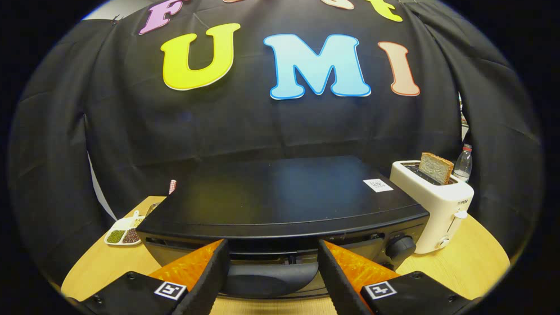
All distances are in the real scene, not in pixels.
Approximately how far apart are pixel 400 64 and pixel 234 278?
2.889 ft

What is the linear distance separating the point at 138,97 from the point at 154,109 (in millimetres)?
120

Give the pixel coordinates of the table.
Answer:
(474, 257)

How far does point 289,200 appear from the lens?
192mm

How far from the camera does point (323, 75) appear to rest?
542mm

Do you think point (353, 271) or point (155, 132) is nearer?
point (353, 271)

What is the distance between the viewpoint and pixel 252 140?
0.589 meters

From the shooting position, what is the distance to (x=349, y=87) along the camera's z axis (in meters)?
0.556

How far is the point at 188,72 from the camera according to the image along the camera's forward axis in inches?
19.81

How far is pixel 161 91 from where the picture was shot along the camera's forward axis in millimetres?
517

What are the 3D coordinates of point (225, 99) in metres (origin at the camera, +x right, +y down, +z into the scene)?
(-0.178, -0.219, 0.549)

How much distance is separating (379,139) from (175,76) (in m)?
0.792

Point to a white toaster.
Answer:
(438, 201)

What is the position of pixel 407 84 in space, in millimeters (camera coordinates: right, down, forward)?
(526, -360, 548)

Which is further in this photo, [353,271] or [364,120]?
[364,120]

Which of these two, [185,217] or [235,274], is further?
[185,217]

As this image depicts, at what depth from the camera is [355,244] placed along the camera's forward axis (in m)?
0.135

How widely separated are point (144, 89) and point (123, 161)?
36.3cm

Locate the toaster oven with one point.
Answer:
(284, 201)

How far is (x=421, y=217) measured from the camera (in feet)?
0.432
